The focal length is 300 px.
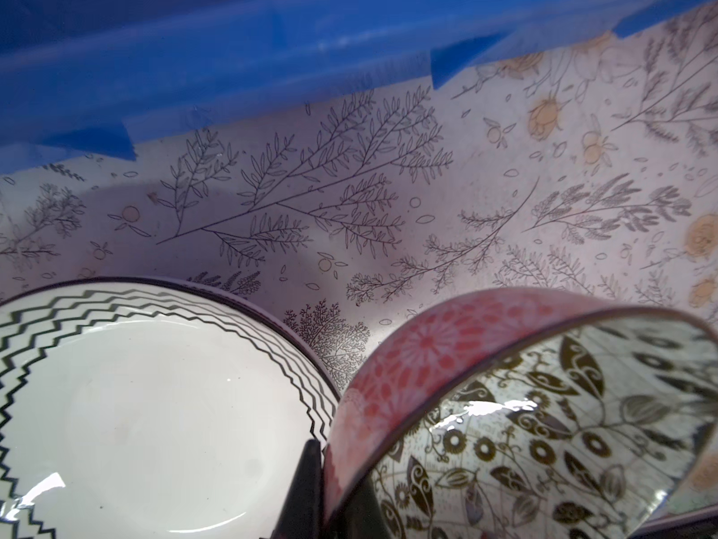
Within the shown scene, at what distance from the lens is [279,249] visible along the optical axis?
0.561 feet

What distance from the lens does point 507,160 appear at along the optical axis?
0.611ft

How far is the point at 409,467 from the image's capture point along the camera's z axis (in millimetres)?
123

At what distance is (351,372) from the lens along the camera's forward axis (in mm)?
196

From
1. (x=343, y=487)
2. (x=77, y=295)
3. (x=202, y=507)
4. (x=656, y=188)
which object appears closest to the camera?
(x=343, y=487)

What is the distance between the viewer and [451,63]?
0.134 m

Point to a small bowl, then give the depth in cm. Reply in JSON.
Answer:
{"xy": [519, 421], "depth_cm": 12.4}

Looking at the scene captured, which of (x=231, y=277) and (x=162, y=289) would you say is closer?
(x=162, y=289)

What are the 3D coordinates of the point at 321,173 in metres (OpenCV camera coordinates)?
(-0.022, -0.049, 0.167)

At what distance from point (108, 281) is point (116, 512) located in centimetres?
15.6

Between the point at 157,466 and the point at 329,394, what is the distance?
12.8 cm

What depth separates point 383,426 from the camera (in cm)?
6.0

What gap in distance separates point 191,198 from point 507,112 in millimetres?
180

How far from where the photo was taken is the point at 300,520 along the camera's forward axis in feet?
0.194

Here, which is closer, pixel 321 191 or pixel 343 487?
pixel 343 487

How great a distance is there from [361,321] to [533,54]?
167 mm

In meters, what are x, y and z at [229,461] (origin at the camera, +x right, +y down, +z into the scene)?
(-0.083, 0.114, 0.181)

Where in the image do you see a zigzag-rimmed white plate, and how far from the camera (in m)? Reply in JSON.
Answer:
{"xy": [123, 410], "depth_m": 0.159}

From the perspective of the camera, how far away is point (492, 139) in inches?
7.16
